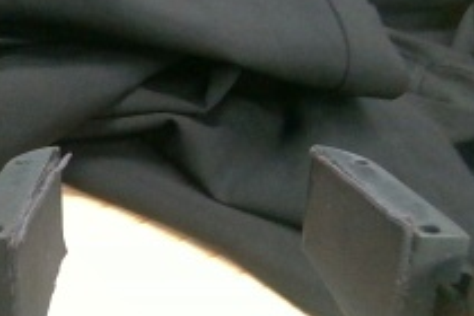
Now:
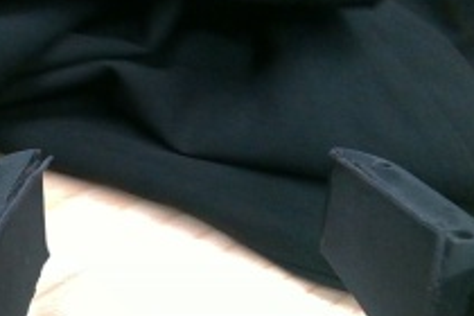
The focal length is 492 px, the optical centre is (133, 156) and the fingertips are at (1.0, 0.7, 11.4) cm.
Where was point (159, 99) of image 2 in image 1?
[207, 153]
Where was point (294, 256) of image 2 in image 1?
[315, 302]
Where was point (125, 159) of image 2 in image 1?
[176, 200]
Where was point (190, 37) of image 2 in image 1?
[236, 103]
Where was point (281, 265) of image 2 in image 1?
[301, 308]
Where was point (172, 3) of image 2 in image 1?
[231, 75]
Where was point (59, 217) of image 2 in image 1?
[116, 244]
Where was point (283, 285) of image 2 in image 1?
out of view
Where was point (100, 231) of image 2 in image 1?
[150, 260]
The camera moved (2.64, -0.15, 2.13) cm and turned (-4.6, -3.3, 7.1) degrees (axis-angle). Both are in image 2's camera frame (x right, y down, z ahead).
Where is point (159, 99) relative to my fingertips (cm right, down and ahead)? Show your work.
Match in image 1: (207, 153)
Lens distortion: small
With the camera's turn undone = (207, 153) rotated by (4.6, 3.3, -7.1) degrees = (233, 102)
Parallax in x = 233 - 159 = 74 px
Pixels from centre = 233 - 133 = 100 px
Depth = (focal length · move right - pixels from centre · move ahead) / parallax = (492 · 2.64 - 100 · 2.13) / 74 = (1298.88 - 213) / 74 = 1085.88 / 74 = 14.7 cm
Right of the camera = (x - centre x) · depth / focal length = (159 - 133) · 14.7 / 492 = 0.8 cm
Down from the camera = (y - centre y) · depth / focal length = (99 - 156) · 14.7 / 492 = -1.7 cm
From the fingertips = (right, down, depth) - fingertips = (0.8, -1.7, 14.7) - (1.0, 0.7, 11.4) = (-0.2, -2.4, 3.3) cm
Between the fingers? no
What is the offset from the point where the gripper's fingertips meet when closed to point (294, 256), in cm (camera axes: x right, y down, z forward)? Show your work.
Match in image 1: (315, 302)
Lens distortion: small
With the camera's turn undone = (315, 302) rotated by (4.6, 3.3, -7.1) degrees = (359, 238)
Parallax in x = 359 - 294 = 65 px
Pixels from centre = 359 - 133 = 226 px
Depth = (focal length · move right - pixels from centre · move ahead) / parallax = (492 · 2.64 - 226 · 2.13) / 65 = (1298.88 - 481.38) / 65 = 817.5 / 65 = 12.6 cm
Right of the camera = (x - centre x) · depth / focal length = (294 - 133) · 12.6 / 492 = 4.1 cm
Down from the camera = (y - centre y) · depth / focal length = (256 - 156) · 12.6 / 492 = 2.6 cm
From the fingertips = (right, down, depth) - fingertips = (4.1, 2.6, 12.6) - (1.0, 0.7, 11.4) = (3.1, 1.9, 1.2) cm
Between the fingers? no
